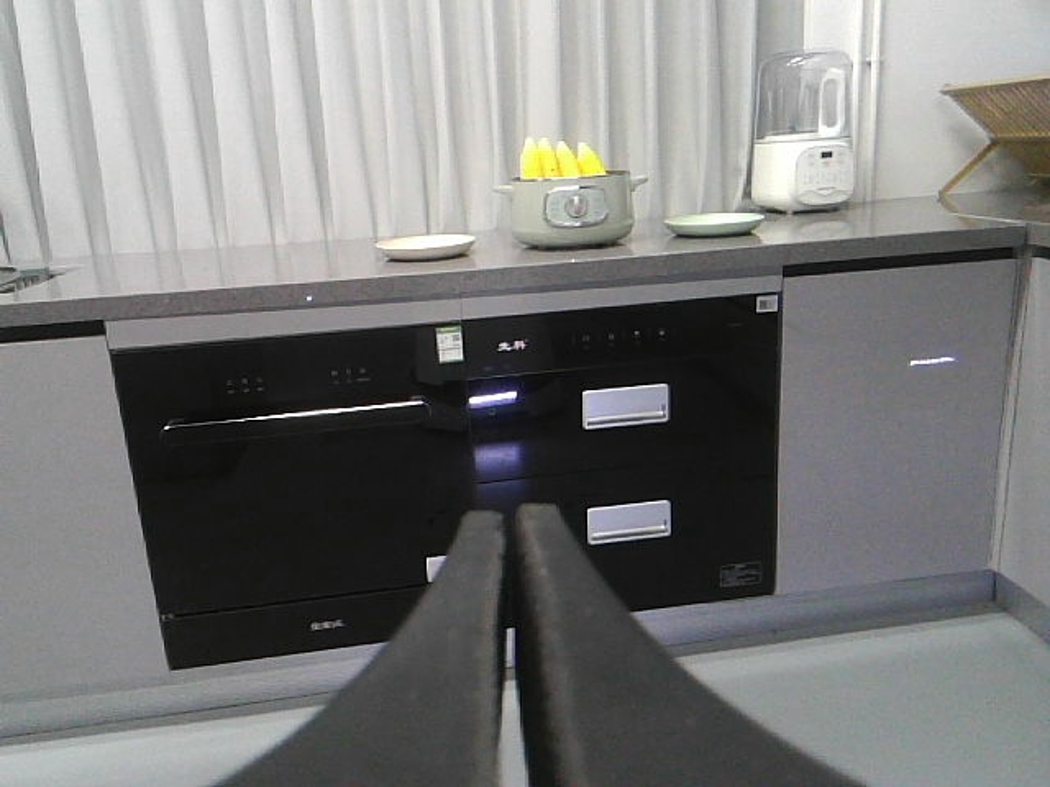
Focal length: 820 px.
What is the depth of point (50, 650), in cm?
148.8
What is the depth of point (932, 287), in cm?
152.0
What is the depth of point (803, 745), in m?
1.41
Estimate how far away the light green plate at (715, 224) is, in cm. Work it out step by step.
Actual size ≈ 18.0 cm
Endpoints: (665, 224), (760, 224)
Size in the image = 760 − 665 = 95 px
Depth = focal length × actual size / size in the image = 820 × 18.0 / 95 = 155.4 cm
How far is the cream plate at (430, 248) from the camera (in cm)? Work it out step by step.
Actual size ≈ 18.0 cm
Endpoints: (376, 248), (471, 248)
Size in the image = 471 − 376 = 95 px
Depth = focal length × actual size / size in the image = 820 × 18.0 / 95 = 155.4 cm
